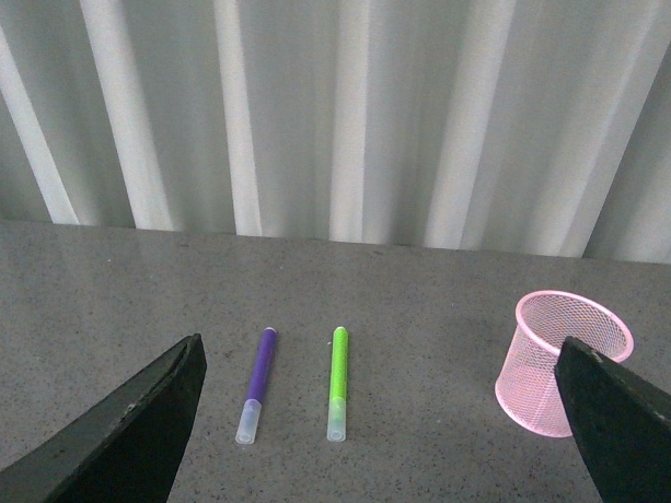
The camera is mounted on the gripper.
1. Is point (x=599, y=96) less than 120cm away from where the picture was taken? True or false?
True.
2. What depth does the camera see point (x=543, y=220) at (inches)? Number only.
25.7
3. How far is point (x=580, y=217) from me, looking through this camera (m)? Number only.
0.625
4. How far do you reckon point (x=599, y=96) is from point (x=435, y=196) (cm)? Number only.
23.6
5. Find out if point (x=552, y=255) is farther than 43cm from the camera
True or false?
True.
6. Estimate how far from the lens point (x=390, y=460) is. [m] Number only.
0.353
